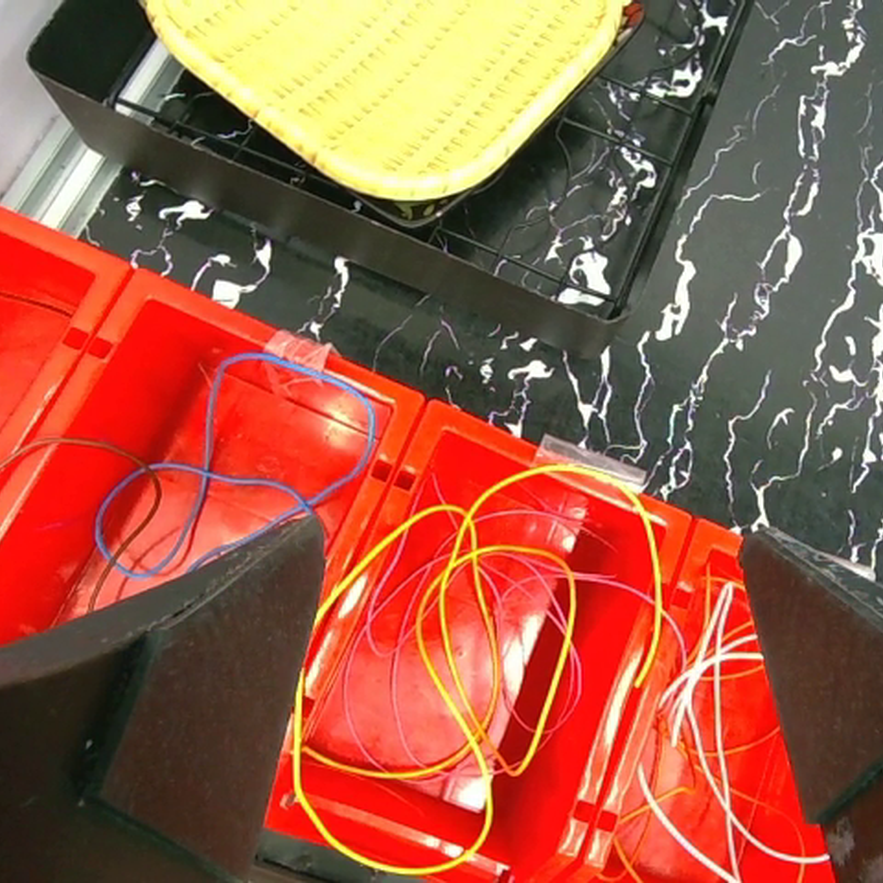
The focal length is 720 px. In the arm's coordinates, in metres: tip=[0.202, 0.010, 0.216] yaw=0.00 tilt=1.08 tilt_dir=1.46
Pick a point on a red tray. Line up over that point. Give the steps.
Red tray: pixel (407, 826)
Going straight down, the gripper lands at: (457, 568)
Gap right in the image ≈ -0.017 m
Gap up in the image ≈ -0.103 m
Image right, in the arm's axes = (cos(yaw), sin(yaw)) = (cos(0.00), sin(0.00)) = (1.000, 0.000)
Image up, in the arm's axes = (-sin(yaw), cos(yaw)) = (0.000, 1.000)
Move = gap right × image right + gap up × image up = -0.017 × (1.000, 0.000) + (-0.103) × (0.000, 1.000) = (-0.017, -0.103) m
Target = tip + move = (0.202, 0.010) + (-0.017, -0.103) = (0.185, -0.093) m
Length of the move = √((-0.017)² + (-0.103)²) = 0.104 m
Already lined up (within 0.02 m)? 0.104 ≥ 0.02, so no
